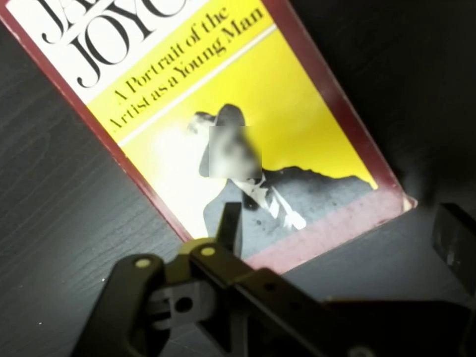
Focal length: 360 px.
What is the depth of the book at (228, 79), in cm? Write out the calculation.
True span ≈ 11.2 cm
Edges: (122, 167), (300, 21)
Span in the image = √((300 - 122)² + (167 - 21)²) = 230 px
Depth = focal length × true span / span in the image = 360 × 11.2 / 230 = 17.5 cm
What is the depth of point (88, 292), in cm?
22.5
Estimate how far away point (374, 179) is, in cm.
17.1
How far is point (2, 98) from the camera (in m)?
0.185
